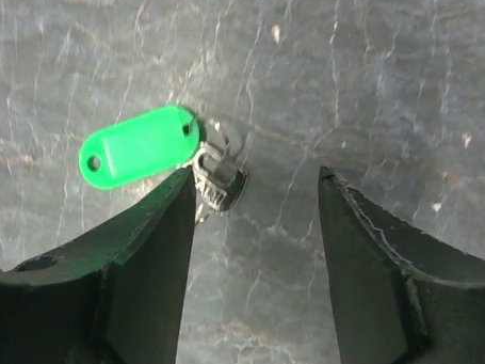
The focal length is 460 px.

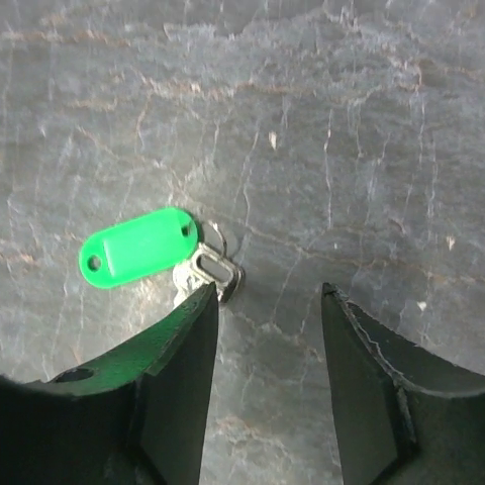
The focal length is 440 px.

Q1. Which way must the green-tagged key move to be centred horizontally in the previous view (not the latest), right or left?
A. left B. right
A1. B.

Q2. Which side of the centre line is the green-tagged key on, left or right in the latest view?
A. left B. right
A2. A.

